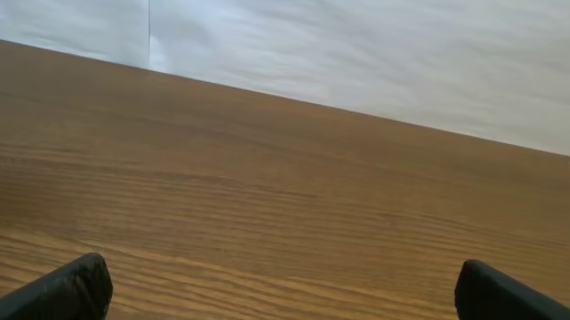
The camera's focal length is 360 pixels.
The depth at the surface at (x=522, y=164) is 0.600 m.
The z-distance from the camera to the surface at (x=185, y=145) is 0.447 m.
The estimated depth of the surface at (x=420, y=88) from the camera is 0.611 m.
When the surface at (x=253, y=203) and the surface at (x=553, y=136) are compared by camera distance, the farther is the surface at (x=553, y=136).
Of the two, the surface at (x=315, y=318) and the surface at (x=303, y=226), the one nearest the camera is the surface at (x=315, y=318).
